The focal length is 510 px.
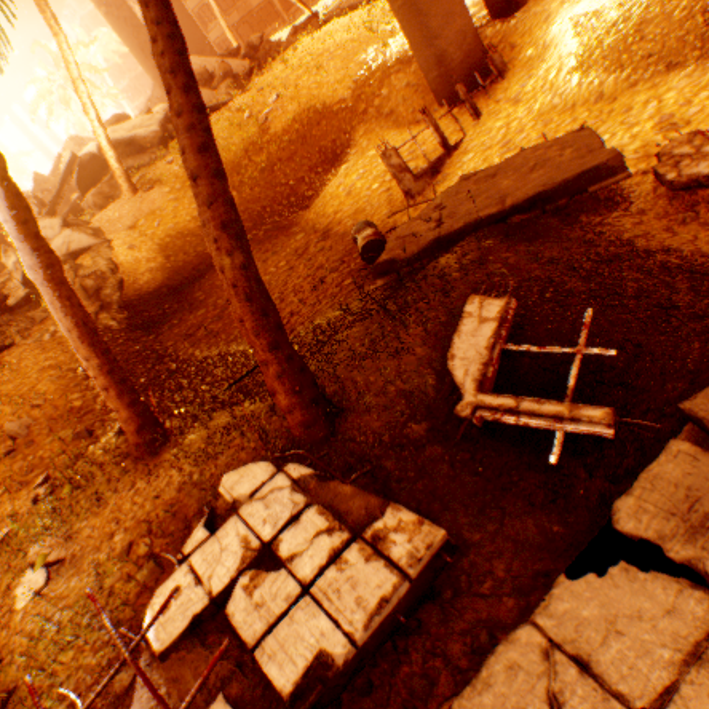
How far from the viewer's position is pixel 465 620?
3906 millimetres

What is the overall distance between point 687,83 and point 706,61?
0.53 m

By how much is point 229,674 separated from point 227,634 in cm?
31

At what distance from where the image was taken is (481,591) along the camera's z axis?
4.03m

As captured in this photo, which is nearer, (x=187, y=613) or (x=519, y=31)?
(x=187, y=613)

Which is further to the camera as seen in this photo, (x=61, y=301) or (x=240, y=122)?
(x=240, y=122)

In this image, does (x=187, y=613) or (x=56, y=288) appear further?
(x=56, y=288)

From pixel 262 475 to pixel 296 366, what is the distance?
1.11m

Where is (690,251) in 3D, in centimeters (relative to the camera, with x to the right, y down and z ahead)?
(377, -120, 605)

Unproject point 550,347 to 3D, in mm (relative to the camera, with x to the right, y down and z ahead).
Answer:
(1853, -94, 5095)

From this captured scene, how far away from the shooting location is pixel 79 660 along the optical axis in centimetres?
467

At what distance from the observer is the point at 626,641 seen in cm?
333

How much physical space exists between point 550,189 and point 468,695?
19.6 feet

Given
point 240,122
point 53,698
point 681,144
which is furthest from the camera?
point 240,122

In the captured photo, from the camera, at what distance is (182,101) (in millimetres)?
4698

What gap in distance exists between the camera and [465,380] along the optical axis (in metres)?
5.23

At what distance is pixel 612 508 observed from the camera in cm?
388

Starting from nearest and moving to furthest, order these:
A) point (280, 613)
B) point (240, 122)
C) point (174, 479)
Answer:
point (280, 613) → point (174, 479) → point (240, 122)

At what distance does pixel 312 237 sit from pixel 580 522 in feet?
34.2

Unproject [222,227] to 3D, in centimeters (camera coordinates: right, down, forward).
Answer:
(-129, -124, 479)

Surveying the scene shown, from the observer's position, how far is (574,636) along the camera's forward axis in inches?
137

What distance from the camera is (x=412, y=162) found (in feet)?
43.7

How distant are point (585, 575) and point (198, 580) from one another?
2917 mm
